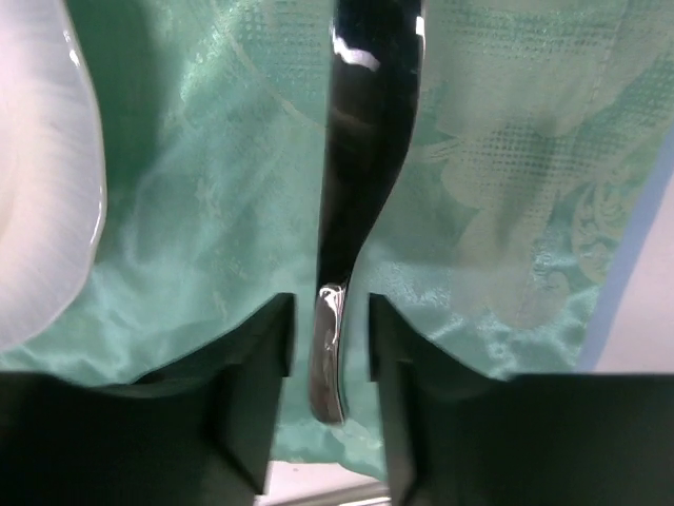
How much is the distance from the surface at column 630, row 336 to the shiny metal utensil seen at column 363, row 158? roughly 0.145 meters
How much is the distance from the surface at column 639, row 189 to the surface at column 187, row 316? roughly 0.184 meters
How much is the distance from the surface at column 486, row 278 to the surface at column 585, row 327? roughly 0.050 meters
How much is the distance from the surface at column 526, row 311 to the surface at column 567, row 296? roughly 0.017 meters
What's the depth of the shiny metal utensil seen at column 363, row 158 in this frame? roughly 0.120 meters
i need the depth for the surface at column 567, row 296 roughly 0.165 meters
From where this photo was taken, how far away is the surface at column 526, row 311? roughly 0.169 meters
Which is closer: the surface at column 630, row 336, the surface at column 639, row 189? the surface at column 639, row 189
